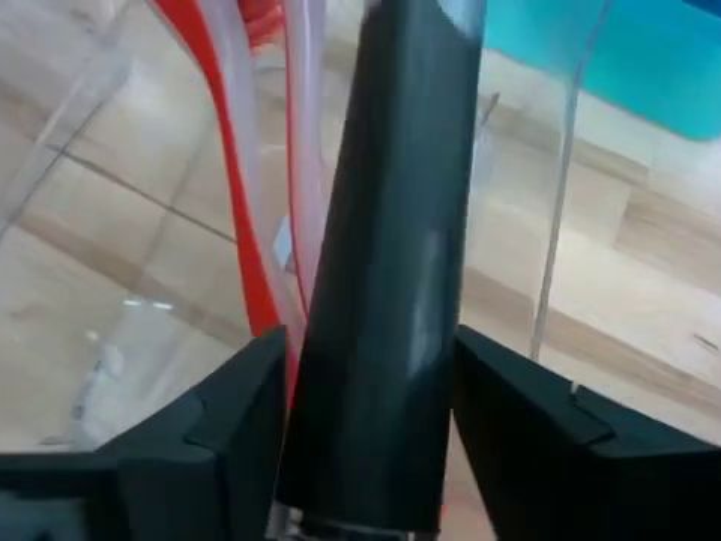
- Tell me which of pixel x=170, y=203 and pixel x=568, y=72 is more distant from the lens.
- pixel x=568, y=72
- how about pixel x=604, y=346, is it farther than 100 millimetres from the camera
- yes
- Pixel x=72, y=392 — depth?
- 205 millimetres
